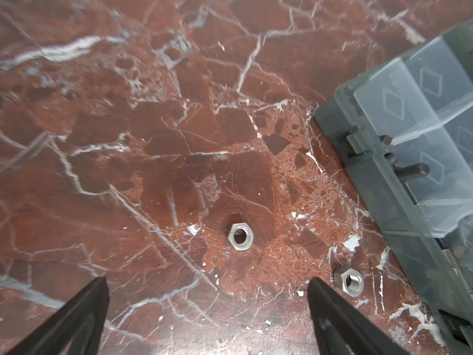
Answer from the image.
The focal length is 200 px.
Operator: Compared with the jaws, is the dark screw at pixel column 419, row 170 on the left or the right?
Robot: right
Operator: Measure how far the smaller silver nut at pixel column 241, row 235 is from the gripper's fingertips. A rough figure will do. Say it as you would aloud.
Robot: five inches
Operator: How far ahead along the tool axis is the dark screw at pixel column 419, row 170 from the TCP? A rough figure will do. Say it as you would aloud.
Robot: five inches
